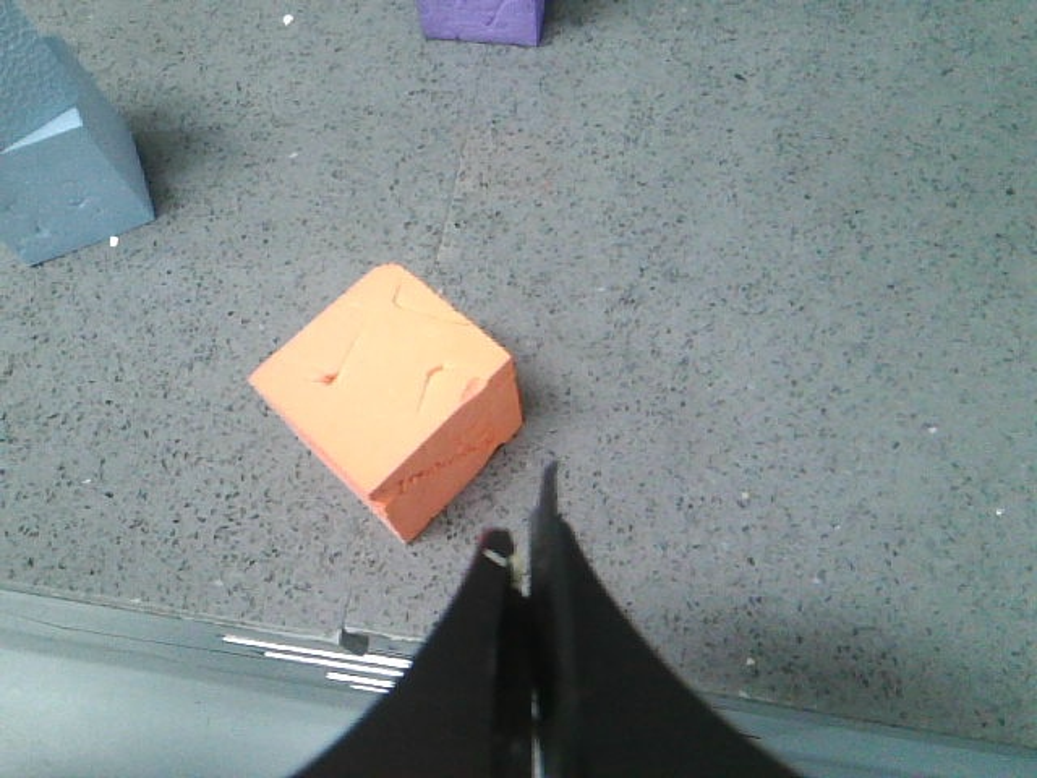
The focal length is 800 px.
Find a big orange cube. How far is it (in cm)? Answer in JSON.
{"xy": [391, 384], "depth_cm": 25.2}
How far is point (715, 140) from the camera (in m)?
0.36
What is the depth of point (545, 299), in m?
0.33
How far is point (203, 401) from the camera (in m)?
0.32
